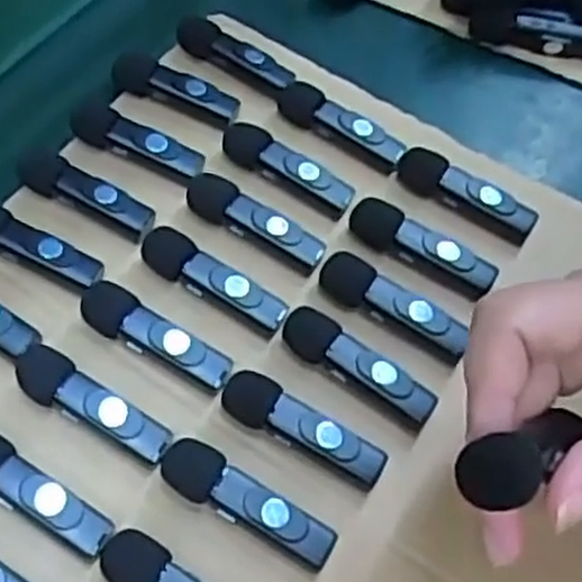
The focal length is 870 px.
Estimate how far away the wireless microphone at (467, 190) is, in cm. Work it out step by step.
Edges: (399, 159), (533, 227)
True size across the line of sight ≈ 6.9 cm
Size in pixels = √((533 − 399)² + (227 − 159)²) = 150 px
Distance from the camera = focal length × true size / size in pixels = 870 × 6.9 / 150 = 40.0 cm
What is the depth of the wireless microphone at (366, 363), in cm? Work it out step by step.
Edges: (286, 318), (430, 415)
True size across the line of sight ≈ 6.8 cm
Size in pixels = √((430 − 286)² + (415 − 318)²) = 174 px
Distance from the camera = focal length × true size / size in pixels = 870 × 6.8 / 174 = 34.0 cm
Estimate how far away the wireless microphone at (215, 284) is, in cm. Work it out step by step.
Edges: (145, 237), (281, 323)
True size across the line of sight ≈ 6.7 cm
Size in pixels = √((281 − 145)² + (323 − 237)²) = 161 px
Distance from the camera = focal length × true size / size in pixels = 870 × 6.7 / 161 = 36.2 cm
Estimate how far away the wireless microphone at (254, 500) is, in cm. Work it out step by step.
Edges: (166, 451), (327, 558)
True size across the line of sight ≈ 6.9 cm
Size in pixels = √((327 − 166)² + (558 − 451)²) = 193 px
Distance from the camera = focal length × true size / size in pixels = 870 × 6.9 / 193 = 31.1 cm
